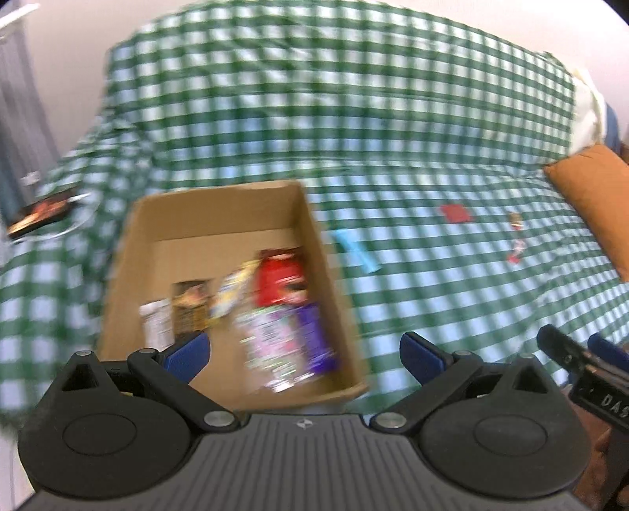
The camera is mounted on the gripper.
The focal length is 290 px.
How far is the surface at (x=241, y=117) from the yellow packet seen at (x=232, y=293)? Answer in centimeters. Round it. It's about 43 centimeters.
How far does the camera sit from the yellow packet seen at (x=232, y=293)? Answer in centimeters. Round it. Maybe 41 centimeters.
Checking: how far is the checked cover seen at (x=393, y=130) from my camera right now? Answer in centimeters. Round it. Depth: 67 centimeters.
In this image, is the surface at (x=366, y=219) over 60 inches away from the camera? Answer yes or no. no
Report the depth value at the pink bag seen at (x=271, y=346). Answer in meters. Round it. The camera is 0.37 meters from the pink bag seen at (x=271, y=346).
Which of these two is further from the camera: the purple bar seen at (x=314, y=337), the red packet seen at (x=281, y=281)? The red packet, it's more distant.
